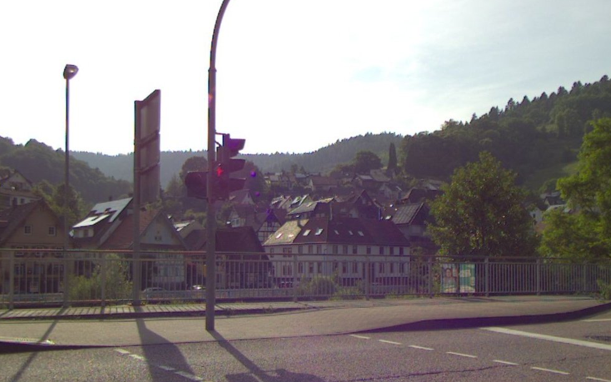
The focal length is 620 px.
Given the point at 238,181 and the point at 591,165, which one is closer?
the point at 238,181

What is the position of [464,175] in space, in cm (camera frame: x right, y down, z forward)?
(689, -62, 2733)

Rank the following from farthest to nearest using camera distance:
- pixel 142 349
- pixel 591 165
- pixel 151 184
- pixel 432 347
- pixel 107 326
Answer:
pixel 591 165 > pixel 151 184 > pixel 107 326 > pixel 432 347 > pixel 142 349

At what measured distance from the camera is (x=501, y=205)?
26.0m

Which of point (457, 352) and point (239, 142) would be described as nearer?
point (457, 352)

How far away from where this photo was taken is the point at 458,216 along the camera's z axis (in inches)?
1039

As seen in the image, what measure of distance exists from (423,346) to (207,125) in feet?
17.2

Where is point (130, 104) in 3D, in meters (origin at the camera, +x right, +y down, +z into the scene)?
(-4.03, -1.89, 14.22)

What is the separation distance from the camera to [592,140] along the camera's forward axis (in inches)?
1271

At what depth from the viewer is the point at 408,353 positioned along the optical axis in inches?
337

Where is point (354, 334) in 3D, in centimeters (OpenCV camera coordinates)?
(84, 235, 1039)

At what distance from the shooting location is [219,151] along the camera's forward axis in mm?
11451

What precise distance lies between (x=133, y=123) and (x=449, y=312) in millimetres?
8060

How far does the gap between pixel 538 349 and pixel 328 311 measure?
482 centimetres

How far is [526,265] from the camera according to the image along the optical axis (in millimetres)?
24545

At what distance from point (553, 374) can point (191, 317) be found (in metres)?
6.70

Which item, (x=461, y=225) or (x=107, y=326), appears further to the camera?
(x=461, y=225)

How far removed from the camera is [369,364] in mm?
7626

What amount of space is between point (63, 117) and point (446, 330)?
9.16m

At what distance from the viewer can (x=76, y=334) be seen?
30.7ft

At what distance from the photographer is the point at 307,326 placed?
1117cm

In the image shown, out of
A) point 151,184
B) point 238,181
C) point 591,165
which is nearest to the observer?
point 238,181

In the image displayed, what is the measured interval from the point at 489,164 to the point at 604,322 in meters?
14.7
